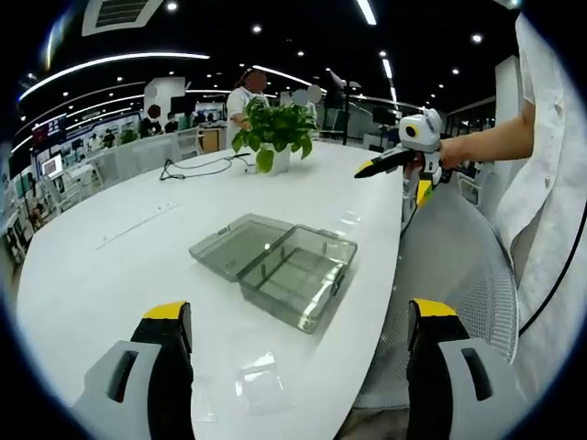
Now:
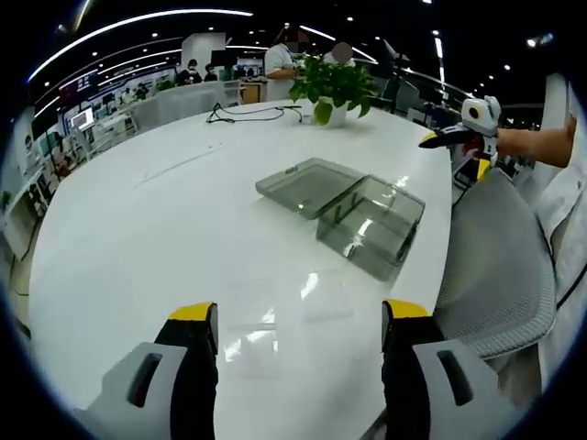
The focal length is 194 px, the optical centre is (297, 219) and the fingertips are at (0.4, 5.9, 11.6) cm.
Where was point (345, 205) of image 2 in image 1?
[271, 262]
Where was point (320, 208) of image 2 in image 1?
[240, 271]
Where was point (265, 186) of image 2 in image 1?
[197, 251]
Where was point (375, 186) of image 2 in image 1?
[305, 235]
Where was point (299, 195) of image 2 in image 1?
[226, 258]
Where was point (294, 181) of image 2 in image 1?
[227, 242]
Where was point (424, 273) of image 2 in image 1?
[361, 318]
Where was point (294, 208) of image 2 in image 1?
[220, 272]
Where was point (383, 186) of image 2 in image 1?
[313, 234]
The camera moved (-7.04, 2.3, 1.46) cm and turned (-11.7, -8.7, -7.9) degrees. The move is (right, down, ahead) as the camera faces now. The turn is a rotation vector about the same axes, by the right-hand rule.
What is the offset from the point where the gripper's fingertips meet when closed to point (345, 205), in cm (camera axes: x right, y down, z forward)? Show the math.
Same point in image 1: (271, 262)
Lens distortion: small
Corrected for the turn = (271, 262) rotated by (11.7, 8.7, 7.9) degrees = (298, 220)
Disparity in x = 298 - 345 = -47 px
Pixels from centre = 298 - 297 = 1 px
Depth = (focal length * move right - pixels from centre * move ahead) / disparity = (194 * (-7.04) - 1 * 1.46) / (-47) = (-1365.76 - 1.46) / (-47) = -1367.22 / (-47) = 29.1 cm
Right of the camera = (x - centre x) * depth / focal length = (345 - 297) * 29.1 / 194 = 7.2 cm
Down from the camera = (y - centre y) * depth / focal length = (205 - 219) * 29.1 / 194 = -2.1 cm
From the fingertips = (right, down, depth) - fingertips = (7.2, -2.1, 29.1) - (0.4, 5.9, 11.6) = (6.8, -8.0, 17.5) cm
Between the fingers? no
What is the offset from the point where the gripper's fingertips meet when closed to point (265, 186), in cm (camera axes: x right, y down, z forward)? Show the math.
Same point in image 1: (197, 251)
Lens distortion: too large to triangulate
Estimated depth ≈ 29.3 cm
Right of the camera ≈ -5.0 cm
Down from the camera ≈ -5.0 cm
From the fingertips = (right, down, depth) - fingertips = (-5.0, -5.0, 29.3) - (0.4, 5.9, 11.6) = (-5.4, -10.9, 17.7) cm
Between the fingers? no
